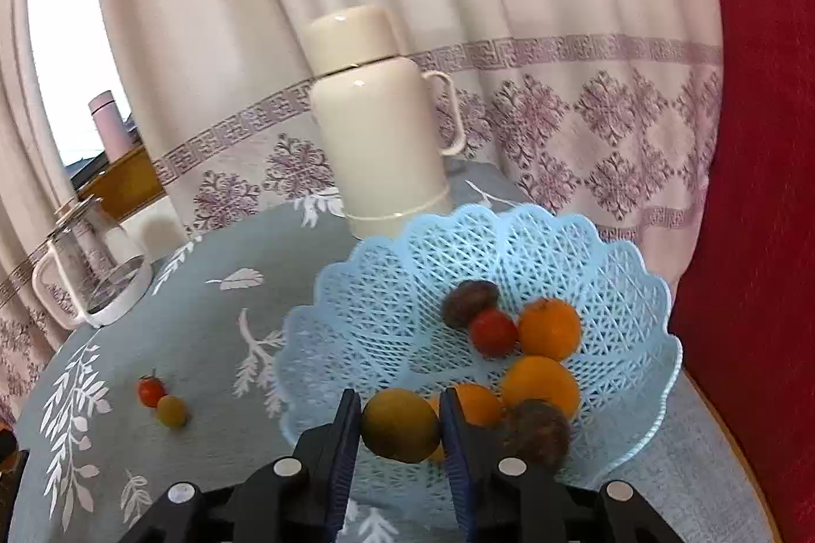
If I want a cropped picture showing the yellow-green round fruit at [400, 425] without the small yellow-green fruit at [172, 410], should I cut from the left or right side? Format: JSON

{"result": "left"}

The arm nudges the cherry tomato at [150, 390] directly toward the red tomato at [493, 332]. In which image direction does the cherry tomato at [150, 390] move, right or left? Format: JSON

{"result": "right"}

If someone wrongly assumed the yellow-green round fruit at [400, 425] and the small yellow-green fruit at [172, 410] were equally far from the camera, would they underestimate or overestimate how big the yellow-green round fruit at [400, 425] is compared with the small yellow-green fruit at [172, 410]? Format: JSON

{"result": "overestimate"}

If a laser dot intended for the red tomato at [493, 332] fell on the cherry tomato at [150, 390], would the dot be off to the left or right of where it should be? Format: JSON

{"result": "left"}

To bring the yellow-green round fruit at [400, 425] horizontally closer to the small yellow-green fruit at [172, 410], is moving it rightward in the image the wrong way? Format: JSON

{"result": "yes"}

